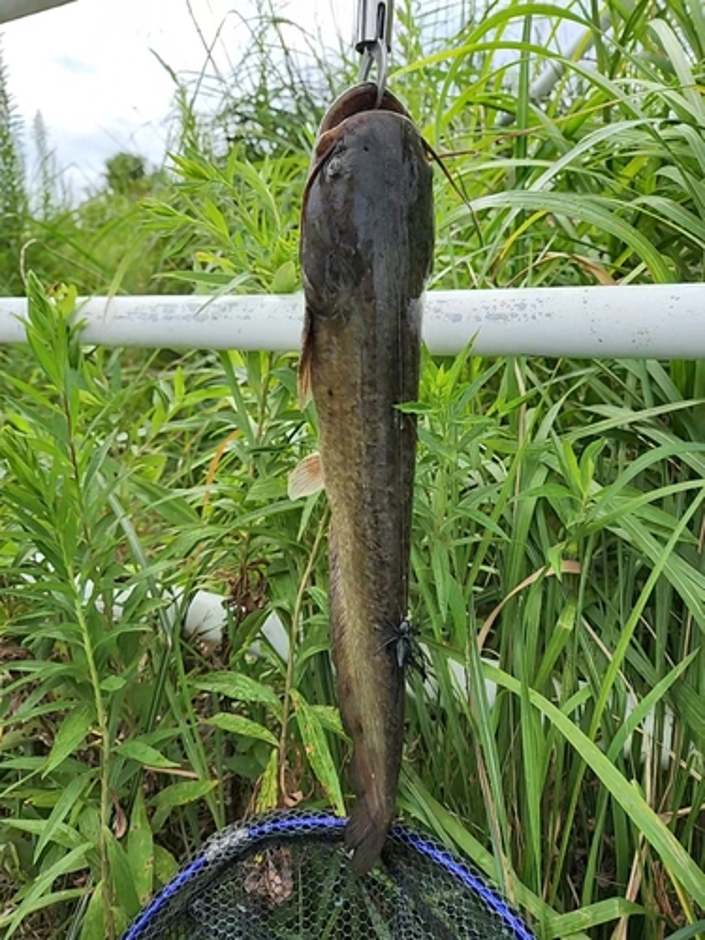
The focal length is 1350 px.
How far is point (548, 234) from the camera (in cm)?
140.1
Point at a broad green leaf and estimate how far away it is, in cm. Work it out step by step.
Position in the image: (318, 751)
Edges: (294, 689), (343, 814)
Apparent size = √((343 - 294)² + (814 - 689)²) = 134 px
True size ≈ 10.6 cm
Distance = focal length × true size / apparent size = 1350 × 10.6 / 134 = 106.8 cm
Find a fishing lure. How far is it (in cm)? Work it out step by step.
Position in the image: (408, 649)
Edges: (395, 626), (425, 679)
Apparent size = √((425 - 395)² + (679 - 626)²) = 61 px
True size ≈ 4.2 cm
Distance = focal length × true size / apparent size = 1350 × 4.2 / 61 = 93.0 cm
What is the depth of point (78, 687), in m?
1.115
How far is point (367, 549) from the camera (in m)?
0.929
